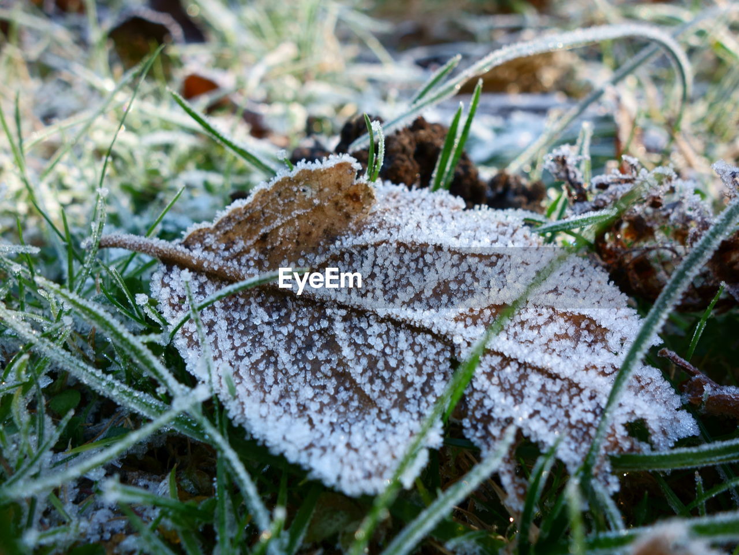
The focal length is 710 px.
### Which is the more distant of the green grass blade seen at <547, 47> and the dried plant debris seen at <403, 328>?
I think the green grass blade.

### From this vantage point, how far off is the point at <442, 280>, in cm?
Approximately 8.2 cm.

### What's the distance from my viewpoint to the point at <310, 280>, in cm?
It's roughly 8.2 cm from the lens.

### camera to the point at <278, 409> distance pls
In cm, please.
Maybe 7.4 cm.

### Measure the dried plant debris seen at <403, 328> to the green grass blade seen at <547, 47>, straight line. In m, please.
Looks like 0.056 m.

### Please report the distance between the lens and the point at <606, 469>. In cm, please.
About 7.2 cm.

